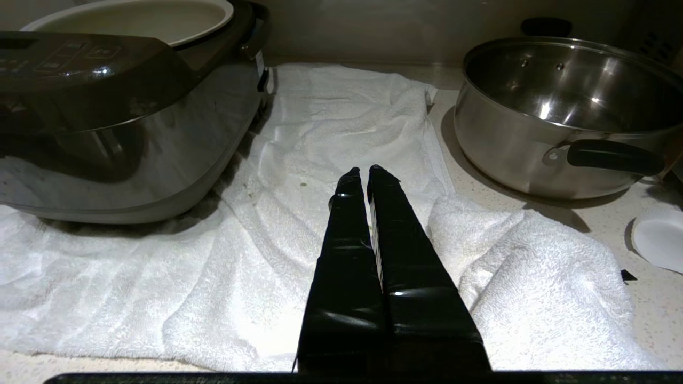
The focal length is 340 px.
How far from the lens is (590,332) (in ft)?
0.774

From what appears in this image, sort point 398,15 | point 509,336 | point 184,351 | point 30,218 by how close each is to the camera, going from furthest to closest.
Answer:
point 398,15, point 30,218, point 184,351, point 509,336

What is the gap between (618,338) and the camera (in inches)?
9.34

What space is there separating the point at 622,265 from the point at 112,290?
1.725ft

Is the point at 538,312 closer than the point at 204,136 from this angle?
Yes

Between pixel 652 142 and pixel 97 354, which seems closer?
pixel 97 354

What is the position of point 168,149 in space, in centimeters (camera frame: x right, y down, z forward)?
(-16.1, -4.3, 31.2)

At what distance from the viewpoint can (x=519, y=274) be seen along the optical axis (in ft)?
0.854

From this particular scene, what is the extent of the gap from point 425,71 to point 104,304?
582 mm

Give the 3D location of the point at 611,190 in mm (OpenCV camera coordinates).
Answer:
(308, -7, 396)

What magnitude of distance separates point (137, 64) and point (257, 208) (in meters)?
0.184

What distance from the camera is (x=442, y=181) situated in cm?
44.3

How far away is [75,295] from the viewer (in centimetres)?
32.7

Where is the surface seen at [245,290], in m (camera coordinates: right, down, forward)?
(-0.094, 0.090, 0.328)

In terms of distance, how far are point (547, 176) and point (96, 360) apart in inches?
19.13

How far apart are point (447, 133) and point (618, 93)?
229 mm

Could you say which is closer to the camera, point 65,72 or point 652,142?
point 65,72

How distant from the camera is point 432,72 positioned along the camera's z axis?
62.4 centimetres

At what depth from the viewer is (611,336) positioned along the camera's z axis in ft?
0.776

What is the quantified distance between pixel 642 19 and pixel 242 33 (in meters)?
0.583

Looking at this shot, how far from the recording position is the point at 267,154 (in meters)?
0.463

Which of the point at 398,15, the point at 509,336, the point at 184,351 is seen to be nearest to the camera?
the point at 509,336

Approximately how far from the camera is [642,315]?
32.8 centimetres
